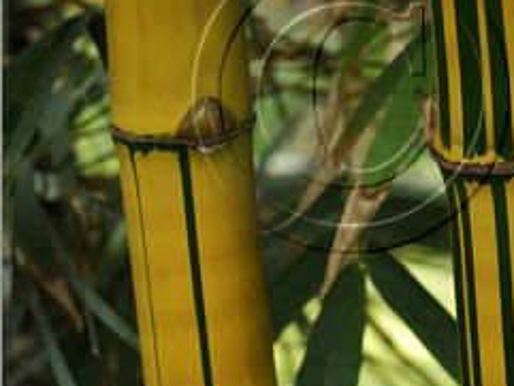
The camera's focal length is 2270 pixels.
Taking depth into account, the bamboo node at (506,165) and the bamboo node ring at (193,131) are 0.19 m apart.
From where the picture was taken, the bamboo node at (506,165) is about 1.32 m away.
